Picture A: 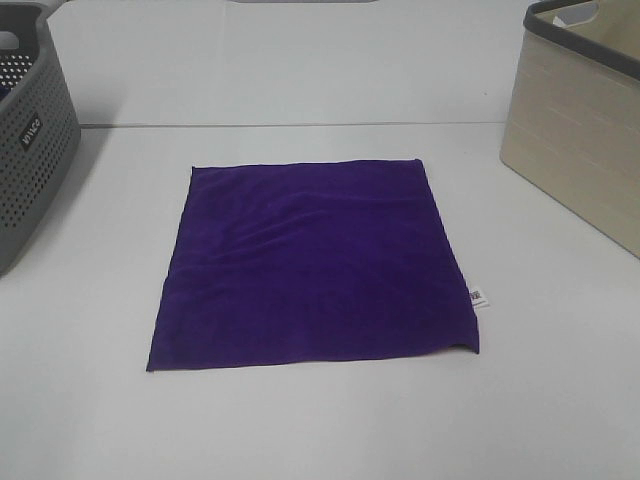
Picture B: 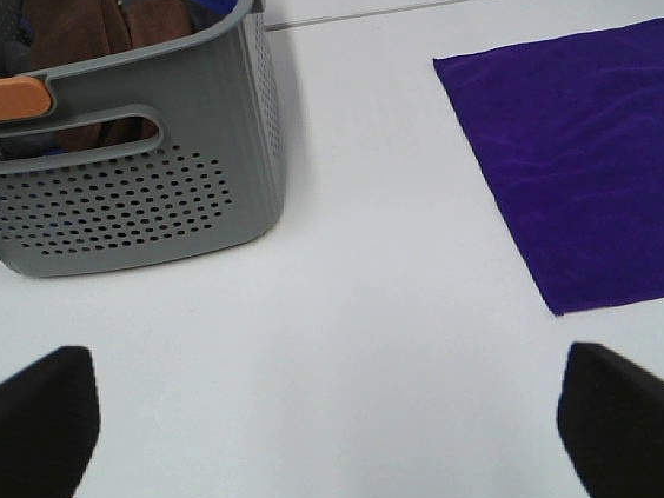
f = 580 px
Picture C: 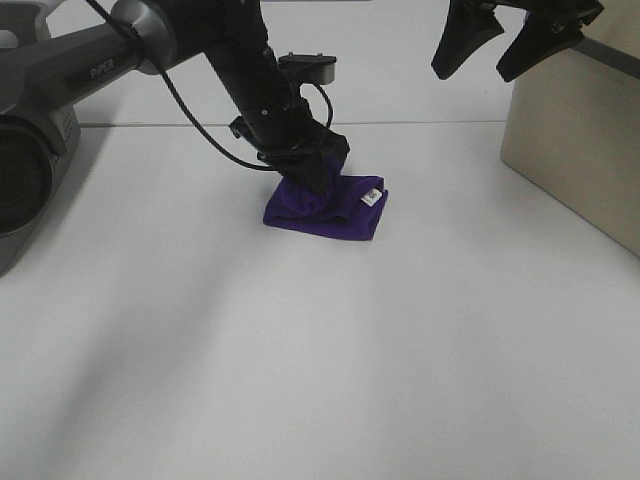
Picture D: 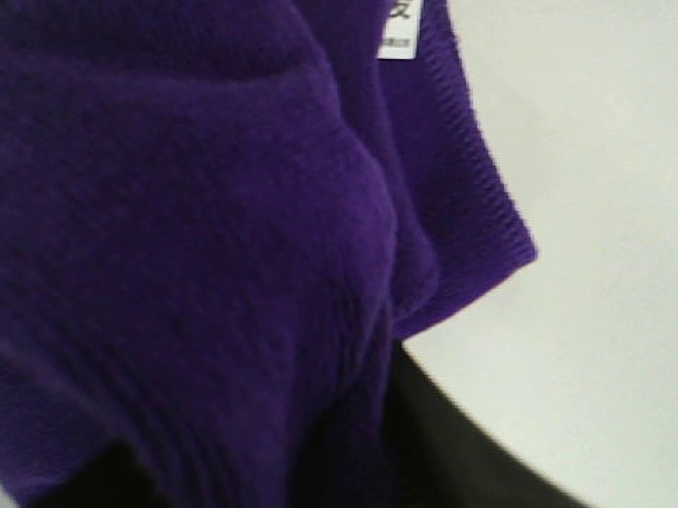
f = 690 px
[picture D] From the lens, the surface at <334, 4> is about 161 mm away.
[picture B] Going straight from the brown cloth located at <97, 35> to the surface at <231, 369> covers 305 mm.
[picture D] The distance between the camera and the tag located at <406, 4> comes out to 176 mm.
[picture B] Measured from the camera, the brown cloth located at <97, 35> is 491 mm away.
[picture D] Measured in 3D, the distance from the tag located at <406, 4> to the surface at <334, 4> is 24 mm.
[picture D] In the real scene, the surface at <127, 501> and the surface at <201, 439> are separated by 10 mm, point to point.
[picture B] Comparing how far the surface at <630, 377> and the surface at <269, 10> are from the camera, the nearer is the surface at <630, 377>.
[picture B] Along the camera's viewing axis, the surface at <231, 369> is 413 mm out.
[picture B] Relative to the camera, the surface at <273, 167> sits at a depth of 466 mm.
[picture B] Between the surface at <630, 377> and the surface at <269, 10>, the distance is 725 mm.
